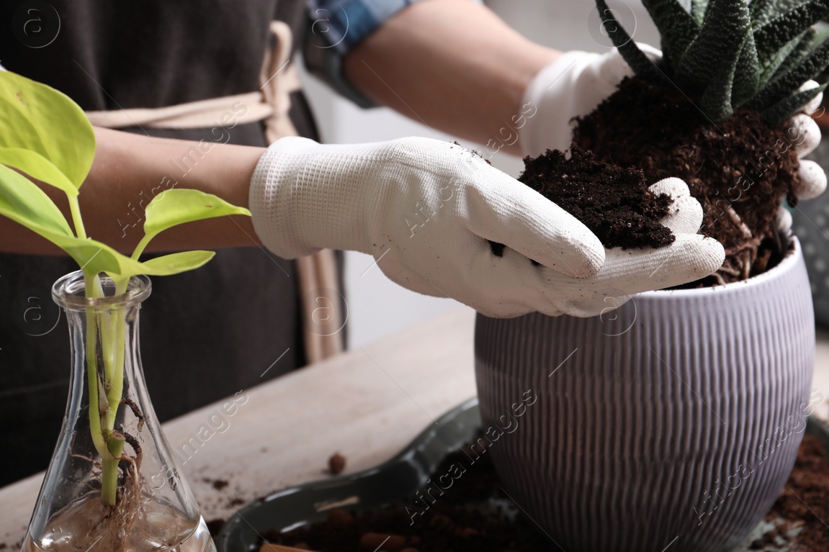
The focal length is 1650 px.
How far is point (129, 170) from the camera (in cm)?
86.3
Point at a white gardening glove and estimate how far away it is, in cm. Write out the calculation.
Location: (459, 227)
Edge pixels: (252, 183), (715, 269)
Apparent size = √((715 − 252)² + (269 − 183)²) = 471 px
Actual size ≈ 23.0 cm
Depth = focal length × actual size / apparent size = 1650 × 23.0 / 471 = 80.6 cm
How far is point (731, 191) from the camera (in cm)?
83.7
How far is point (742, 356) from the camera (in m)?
0.814
